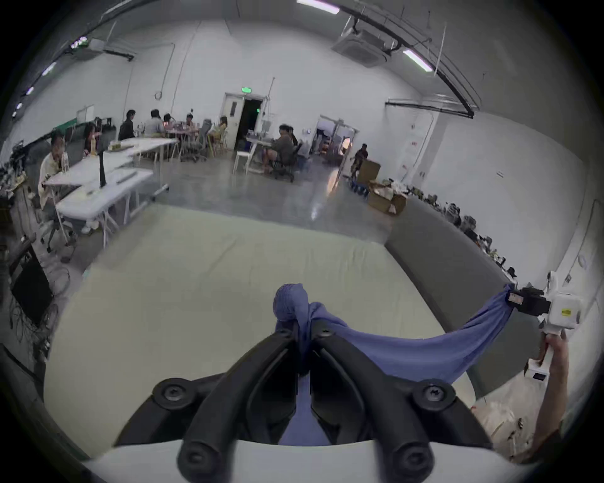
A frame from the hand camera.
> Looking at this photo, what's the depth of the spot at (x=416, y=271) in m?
1.14 m
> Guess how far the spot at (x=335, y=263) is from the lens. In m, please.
1.08 m
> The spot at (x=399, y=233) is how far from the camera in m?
1.36 m
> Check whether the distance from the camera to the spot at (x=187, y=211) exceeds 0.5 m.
Yes
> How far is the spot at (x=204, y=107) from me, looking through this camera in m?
4.48 m
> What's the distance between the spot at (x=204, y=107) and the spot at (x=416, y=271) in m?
7.34 m
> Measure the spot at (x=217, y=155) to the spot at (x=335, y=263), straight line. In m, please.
5.20 m
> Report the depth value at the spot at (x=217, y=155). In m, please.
4.57 m
